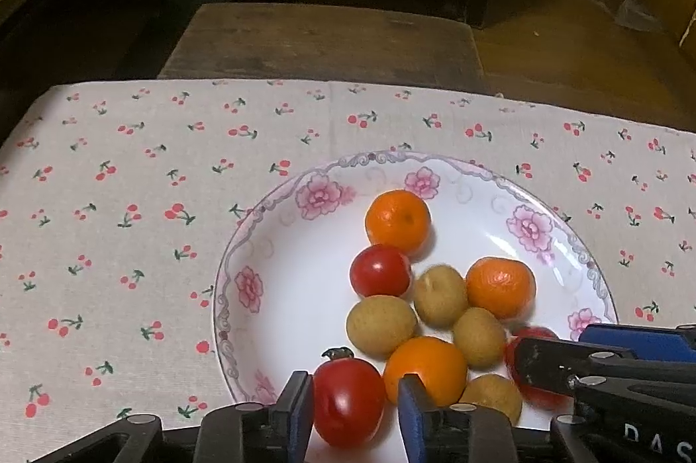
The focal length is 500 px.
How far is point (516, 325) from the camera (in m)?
0.24
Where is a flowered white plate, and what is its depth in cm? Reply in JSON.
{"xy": [229, 282], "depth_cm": 20.8}
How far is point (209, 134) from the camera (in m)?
0.31
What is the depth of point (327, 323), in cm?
22.9
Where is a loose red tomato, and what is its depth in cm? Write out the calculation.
Pixel: (381, 270)
Edges: (349, 271), (410, 271)
Apparent span = 410 - 349 = 61 px
Real span ≈ 2.8 cm
Depth = focal length × real span / apparent span = 500 × 2.8 / 61 = 23.0 cm
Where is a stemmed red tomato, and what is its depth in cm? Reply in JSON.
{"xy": [348, 407], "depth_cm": 18.1}
